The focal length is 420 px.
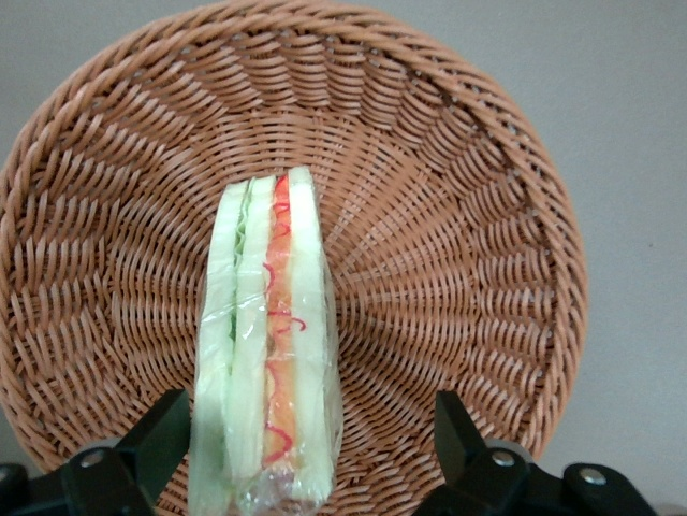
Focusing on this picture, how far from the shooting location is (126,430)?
23.7cm

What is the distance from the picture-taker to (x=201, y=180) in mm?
231

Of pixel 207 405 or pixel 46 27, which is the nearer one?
pixel 207 405

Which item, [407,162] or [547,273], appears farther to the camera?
[407,162]

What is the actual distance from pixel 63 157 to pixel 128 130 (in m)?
0.032

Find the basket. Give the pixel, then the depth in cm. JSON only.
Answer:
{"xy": [462, 215], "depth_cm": 23.6}

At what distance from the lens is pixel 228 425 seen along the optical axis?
142 millimetres

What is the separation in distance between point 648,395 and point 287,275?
0.843ft

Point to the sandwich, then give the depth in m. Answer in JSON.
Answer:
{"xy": [269, 344], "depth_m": 0.154}

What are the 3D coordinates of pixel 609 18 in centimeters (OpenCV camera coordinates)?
(14.9, -13.9, 23.6)

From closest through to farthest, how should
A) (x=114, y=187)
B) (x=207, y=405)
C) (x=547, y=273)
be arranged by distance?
(x=207, y=405) < (x=547, y=273) < (x=114, y=187)

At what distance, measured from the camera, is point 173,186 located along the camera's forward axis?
0.755 ft

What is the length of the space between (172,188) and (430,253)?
0.149 m

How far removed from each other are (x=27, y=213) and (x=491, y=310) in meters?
0.243

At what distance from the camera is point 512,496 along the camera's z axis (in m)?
0.092

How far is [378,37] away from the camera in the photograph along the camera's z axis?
0.593ft

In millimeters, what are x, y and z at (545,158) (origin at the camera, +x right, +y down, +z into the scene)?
(91, -48, 189)

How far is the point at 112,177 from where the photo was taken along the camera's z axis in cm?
22.0

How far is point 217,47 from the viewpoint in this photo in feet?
0.616
